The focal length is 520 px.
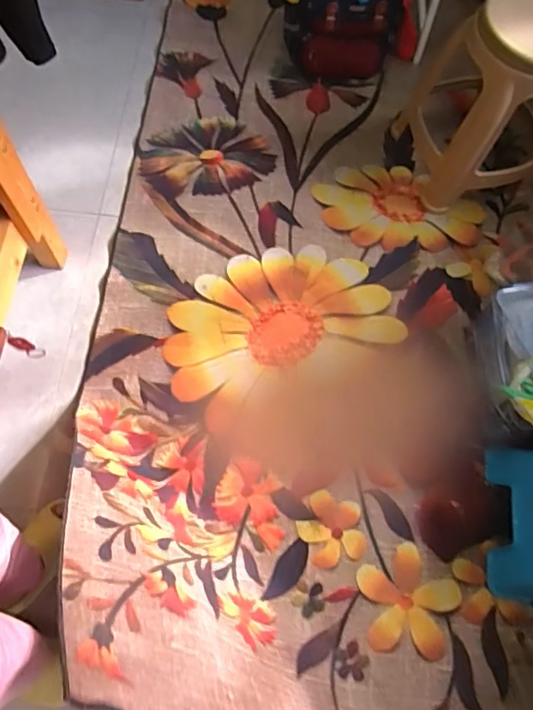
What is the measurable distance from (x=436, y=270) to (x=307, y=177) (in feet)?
1.47

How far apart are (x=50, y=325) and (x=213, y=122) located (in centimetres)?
76.7

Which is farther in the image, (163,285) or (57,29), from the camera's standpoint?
(57,29)

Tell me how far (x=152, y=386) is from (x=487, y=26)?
3.560ft

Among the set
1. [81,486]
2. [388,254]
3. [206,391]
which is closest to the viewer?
[81,486]

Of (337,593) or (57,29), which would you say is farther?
(57,29)

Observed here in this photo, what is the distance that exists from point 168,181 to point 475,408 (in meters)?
1.01

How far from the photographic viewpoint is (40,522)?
1.09 meters

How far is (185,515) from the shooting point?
1.14 m

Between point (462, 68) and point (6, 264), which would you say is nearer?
point (6, 264)

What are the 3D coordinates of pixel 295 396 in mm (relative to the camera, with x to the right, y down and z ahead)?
(70, 102, 1289)

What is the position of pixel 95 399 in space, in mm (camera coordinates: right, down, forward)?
(-413, 105, 1235)

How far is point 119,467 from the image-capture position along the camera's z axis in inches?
43.27

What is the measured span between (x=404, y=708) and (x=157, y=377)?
879mm

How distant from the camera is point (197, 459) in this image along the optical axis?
119.6cm

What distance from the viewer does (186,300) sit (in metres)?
1.33

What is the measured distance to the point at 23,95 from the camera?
152.1cm

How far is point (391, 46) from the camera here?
1.51 meters

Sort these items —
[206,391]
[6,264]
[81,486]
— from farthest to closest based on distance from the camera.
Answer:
[206,391]
[6,264]
[81,486]

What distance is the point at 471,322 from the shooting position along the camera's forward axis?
1.37 meters

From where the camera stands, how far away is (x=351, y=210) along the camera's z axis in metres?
1.45

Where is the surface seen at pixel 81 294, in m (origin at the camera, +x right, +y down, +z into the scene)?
(-0.481, -0.160, 1.324)

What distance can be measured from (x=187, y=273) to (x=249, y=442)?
0.48 m
